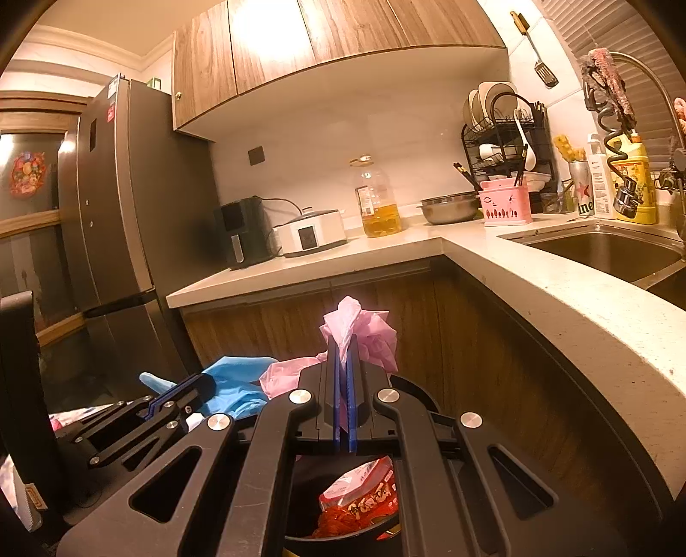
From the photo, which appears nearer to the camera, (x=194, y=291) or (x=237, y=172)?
(x=194, y=291)

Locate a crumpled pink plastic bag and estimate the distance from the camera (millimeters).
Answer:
(365, 330), 133 millimeters

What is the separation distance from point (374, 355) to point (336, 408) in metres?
0.06

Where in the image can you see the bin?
(343,540)

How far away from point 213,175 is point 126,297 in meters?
0.83

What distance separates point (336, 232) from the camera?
40.27 inches

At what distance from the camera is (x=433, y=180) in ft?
3.80

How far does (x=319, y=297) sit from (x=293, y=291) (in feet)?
0.28

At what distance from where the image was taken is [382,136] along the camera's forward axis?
113.9 centimetres

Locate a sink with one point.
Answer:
(600, 253)

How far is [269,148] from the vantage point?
1223mm

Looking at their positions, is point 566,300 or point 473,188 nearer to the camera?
point 566,300

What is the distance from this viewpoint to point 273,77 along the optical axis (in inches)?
31.42

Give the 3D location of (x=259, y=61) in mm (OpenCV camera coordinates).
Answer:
(-341, -913, 780)

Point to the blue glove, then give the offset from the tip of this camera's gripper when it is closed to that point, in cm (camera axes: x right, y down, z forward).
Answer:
(240, 386), offset (-7.6, 4.2, 4.6)

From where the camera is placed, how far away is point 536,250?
334 millimetres

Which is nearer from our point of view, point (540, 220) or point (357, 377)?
point (357, 377)

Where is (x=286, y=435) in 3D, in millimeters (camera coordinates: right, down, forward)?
(-16, 44, 65)

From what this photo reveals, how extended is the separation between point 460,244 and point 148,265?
99.5 centimetres

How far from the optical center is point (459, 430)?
6.3cm

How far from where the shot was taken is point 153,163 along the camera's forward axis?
81.7 centimetres
